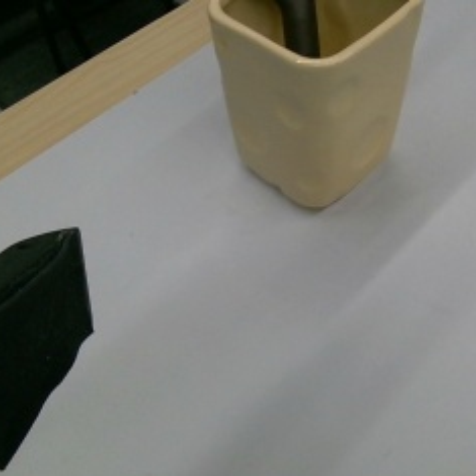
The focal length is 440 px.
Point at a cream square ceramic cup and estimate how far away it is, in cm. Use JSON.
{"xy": [312, 106], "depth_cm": 20.0}
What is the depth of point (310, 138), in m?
0.219
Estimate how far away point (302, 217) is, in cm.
27.4
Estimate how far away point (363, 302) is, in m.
0.242
